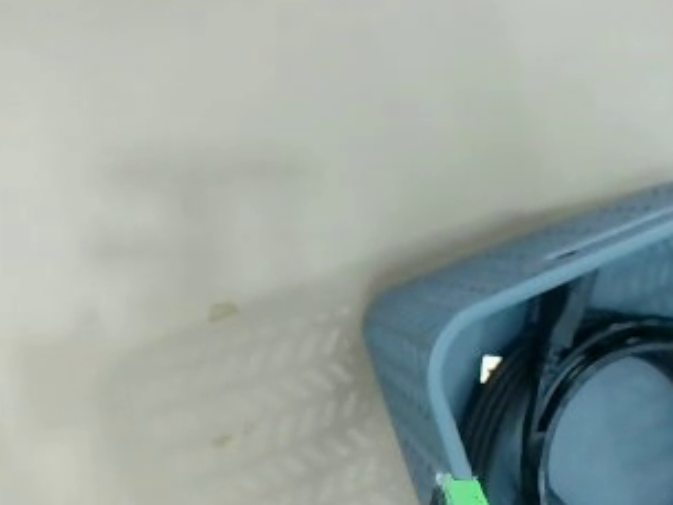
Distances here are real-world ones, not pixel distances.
How far are point x=220, y=379 and point x=7, y=136 from each other? Use a full sentence. The Euclidean distance from point x=220, y=379 to point x=7, y=136 measures 0.145 m.
depth of point x=463, y=7
Use a full sentence. The depth of point x=463, y=7 is 0.370 m.
dist point x=348, y=36 to point x=133, y=424? Use a full sentence. Between point x=348, y=36 and point x=133, y=424, the distance is 0.201 m.
